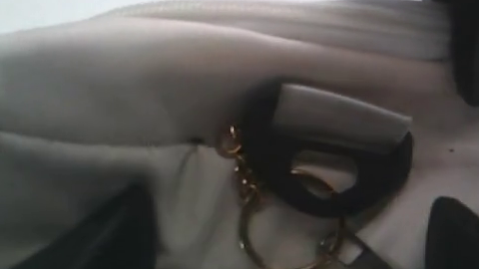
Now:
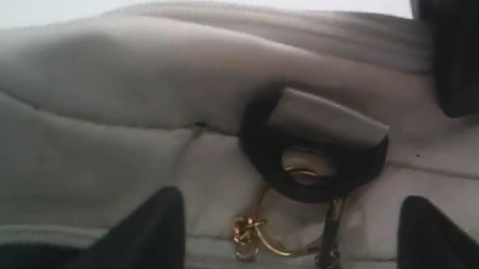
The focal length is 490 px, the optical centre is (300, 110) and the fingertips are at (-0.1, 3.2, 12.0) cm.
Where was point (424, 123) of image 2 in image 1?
[450, 113]
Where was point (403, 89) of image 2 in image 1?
[421, 78]
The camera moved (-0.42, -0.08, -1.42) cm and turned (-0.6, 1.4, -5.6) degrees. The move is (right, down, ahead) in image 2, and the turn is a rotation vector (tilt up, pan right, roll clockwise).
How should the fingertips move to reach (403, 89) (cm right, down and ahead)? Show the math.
Same point in image 1: (421, 78)
Lens distortion: small
With the camera's turn undone = (421, 78) rotated by (0.6, -1.4, 5.6) degrees = (411, 84)
Disparity in x = 411 - 403 = 8 px, too small to triangulate
Depth by eye ≈ 14.7 cm
Right of the camera = (x - centre x) × depth / focal length = (403 - 300) × 14.7 / 490 = 3.1 cm
Down from the camera = (y - centre y) × depth / focal length = (89 - 110) × 14.7 / 490 = -0.6 cm
Offset = (right, down, depth) - fingertips = (3.1, -0.6, 14.7) - (-0.1, 3.2, 12.0) = (3.2, -3.8, 2.7) cm
Between the fingers? no
